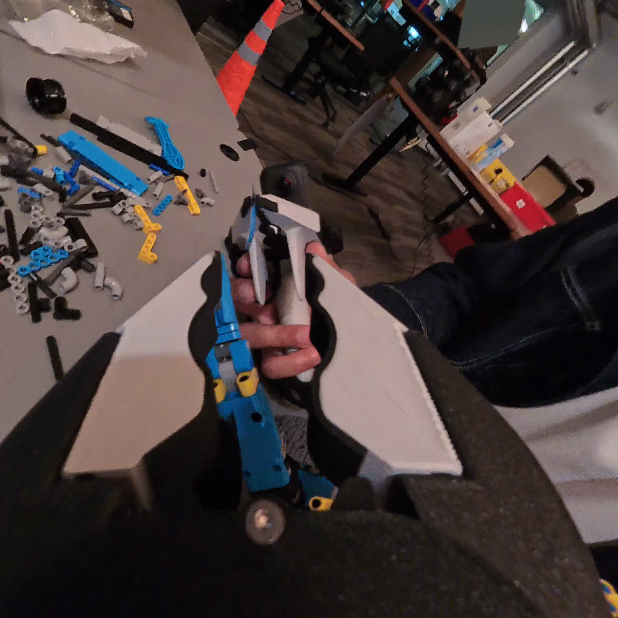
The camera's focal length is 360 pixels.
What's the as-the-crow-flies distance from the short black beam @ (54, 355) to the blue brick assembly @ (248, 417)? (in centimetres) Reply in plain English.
It comes to 14.6 centimetres.
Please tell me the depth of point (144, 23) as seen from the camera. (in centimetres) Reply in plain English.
I'd estimate 56.9 centimetres.
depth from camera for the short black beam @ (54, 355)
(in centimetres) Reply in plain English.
21.9 centimetres.
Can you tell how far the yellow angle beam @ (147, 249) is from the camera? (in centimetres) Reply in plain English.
It's 31.0 centimetres away.
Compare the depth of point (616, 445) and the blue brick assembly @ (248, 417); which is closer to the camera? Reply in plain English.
Should be the blue brick assembly @ (248, 417).
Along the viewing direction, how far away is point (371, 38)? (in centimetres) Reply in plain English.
333.9 centimetres from the camera.
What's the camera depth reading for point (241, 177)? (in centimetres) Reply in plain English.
Maybe 50.7 centimetres.
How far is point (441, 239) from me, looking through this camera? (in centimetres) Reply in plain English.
Somewhere near 391.0 centimetres.
